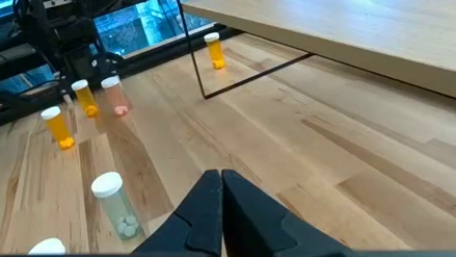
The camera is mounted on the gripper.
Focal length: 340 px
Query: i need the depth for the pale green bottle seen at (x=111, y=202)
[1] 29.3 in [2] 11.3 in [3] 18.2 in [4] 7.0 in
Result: [2]
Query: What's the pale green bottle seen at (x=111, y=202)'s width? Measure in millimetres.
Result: 22 mm.
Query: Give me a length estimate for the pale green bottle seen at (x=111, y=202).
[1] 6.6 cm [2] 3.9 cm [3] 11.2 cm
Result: [1]
